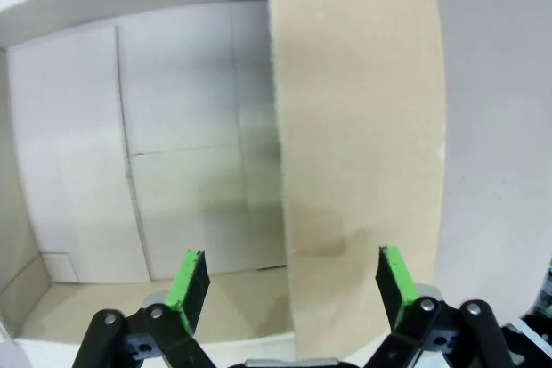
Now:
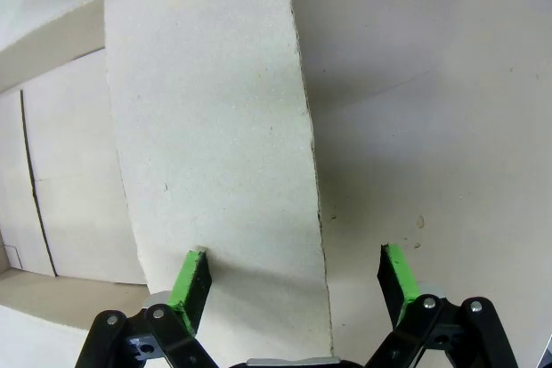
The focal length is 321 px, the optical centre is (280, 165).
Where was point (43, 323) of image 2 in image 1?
[225, 345]
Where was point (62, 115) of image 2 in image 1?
[204, 67]
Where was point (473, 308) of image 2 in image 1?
on the gripper
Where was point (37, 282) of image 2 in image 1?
[130, 295]
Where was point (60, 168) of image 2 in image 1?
[190, 137]
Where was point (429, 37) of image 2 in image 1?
[521, 56]
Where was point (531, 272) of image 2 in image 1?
[549, 215]
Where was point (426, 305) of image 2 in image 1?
on the gripper
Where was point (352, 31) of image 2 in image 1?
[488, 43]
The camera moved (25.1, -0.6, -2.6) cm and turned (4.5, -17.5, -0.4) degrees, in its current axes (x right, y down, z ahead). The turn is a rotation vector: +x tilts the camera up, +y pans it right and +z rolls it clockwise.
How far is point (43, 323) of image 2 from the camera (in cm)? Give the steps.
In image 1: (225, 345)
Lens distortion: too large to triangulate
Depth ≈ 22.3 cm
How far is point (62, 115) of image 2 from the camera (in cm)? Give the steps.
In image 1: (204, 67)
Lens distortion: too large to triangulate
Depth ≈ 28.8 cm
